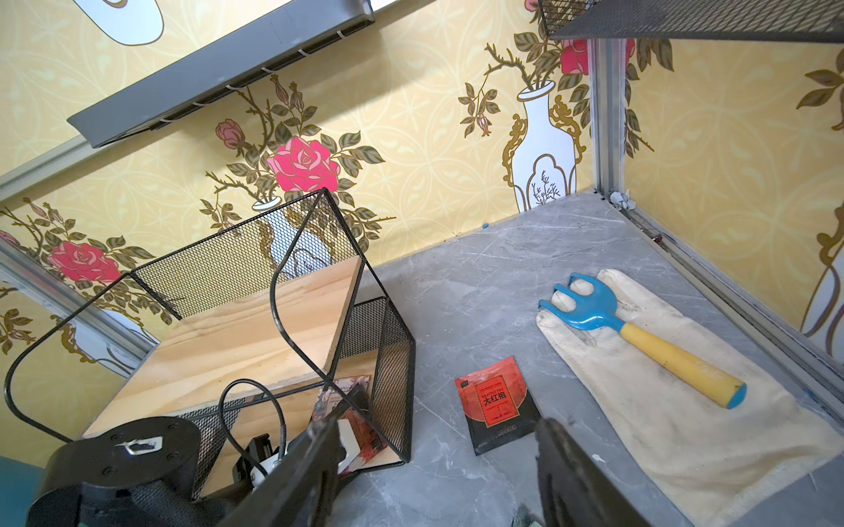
Operator: Which image direction, left or right, takes a centred tool away from the rake?
Robot: left
Operator: If the goal is to get the rake nearer the photo's vertical midline, should I tap its left or right side?
Robot: right
